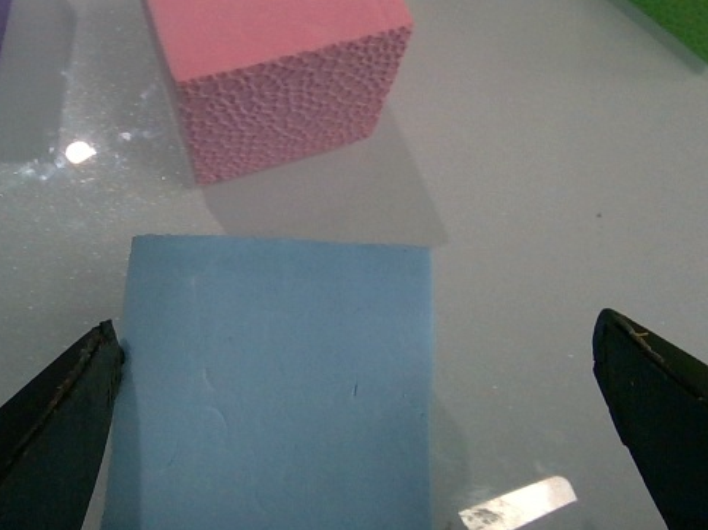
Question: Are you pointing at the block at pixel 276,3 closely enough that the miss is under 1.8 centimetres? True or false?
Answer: false

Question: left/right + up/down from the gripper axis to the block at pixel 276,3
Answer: 0.4 inches left; 1.5 inches up

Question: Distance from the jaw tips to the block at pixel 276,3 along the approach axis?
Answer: approx. 2.6 inches

